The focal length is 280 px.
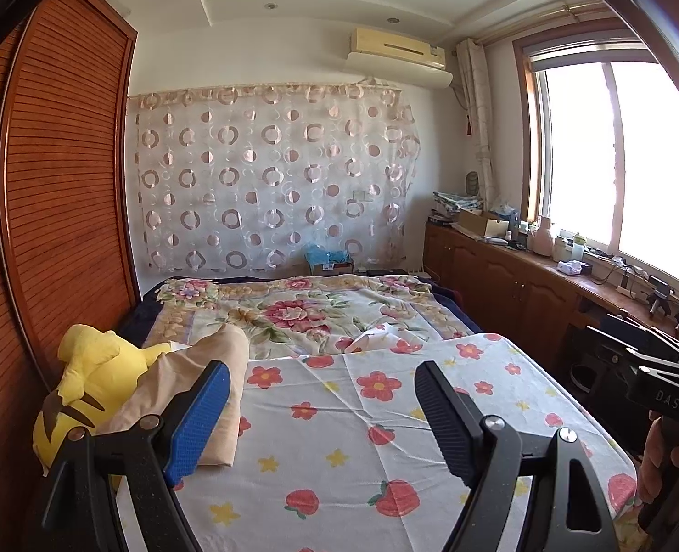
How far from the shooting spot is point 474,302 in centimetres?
175.5

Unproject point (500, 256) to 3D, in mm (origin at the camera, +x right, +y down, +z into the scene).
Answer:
(966, -126, 1510)

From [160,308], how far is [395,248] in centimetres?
178.7

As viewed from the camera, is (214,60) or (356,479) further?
(214,60)

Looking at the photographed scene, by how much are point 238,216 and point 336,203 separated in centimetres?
72.2

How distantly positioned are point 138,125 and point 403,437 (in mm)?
2369

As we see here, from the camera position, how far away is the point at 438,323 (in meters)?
1.127

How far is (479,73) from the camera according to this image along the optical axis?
161.9 cm

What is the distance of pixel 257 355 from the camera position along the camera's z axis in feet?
2.827

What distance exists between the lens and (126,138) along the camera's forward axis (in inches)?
58.80

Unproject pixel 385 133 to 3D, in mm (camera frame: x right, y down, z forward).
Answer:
(368, -1096, 1972)

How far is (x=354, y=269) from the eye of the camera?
219.0 centimetres

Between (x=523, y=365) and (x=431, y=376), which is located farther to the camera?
(x=523, y=365)

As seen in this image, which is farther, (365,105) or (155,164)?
(365,105)

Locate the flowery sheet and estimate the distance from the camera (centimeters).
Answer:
(375, 443), 29.5 centimeters

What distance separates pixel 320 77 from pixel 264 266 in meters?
1.517

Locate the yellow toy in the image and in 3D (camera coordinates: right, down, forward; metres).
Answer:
(88, 374), at (-0.472, 0.180, 0.353)

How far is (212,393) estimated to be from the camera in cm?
8.6

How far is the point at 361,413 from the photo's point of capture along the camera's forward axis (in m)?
0.345
